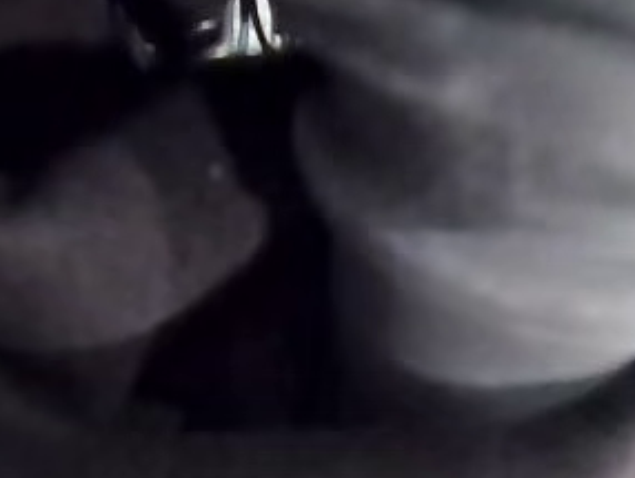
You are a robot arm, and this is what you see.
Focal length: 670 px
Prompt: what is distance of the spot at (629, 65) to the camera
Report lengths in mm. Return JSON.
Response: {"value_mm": 56}

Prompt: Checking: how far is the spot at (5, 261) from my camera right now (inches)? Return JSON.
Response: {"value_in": 2.5}

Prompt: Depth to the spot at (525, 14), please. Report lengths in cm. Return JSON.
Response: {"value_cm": 5.5}

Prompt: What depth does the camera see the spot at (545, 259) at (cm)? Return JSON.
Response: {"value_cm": 6.2}

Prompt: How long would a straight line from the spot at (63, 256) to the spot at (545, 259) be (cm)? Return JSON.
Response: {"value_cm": 4.5}

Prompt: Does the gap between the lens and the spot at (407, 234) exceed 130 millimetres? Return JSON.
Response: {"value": false}

